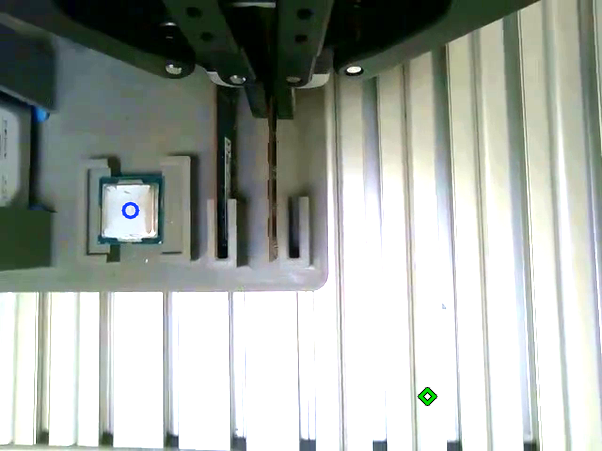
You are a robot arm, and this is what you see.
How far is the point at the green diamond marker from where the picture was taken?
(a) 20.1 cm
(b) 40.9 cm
a
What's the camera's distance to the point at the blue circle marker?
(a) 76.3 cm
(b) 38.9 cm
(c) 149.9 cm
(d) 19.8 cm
d
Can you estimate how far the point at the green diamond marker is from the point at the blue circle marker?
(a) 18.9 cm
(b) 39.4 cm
a
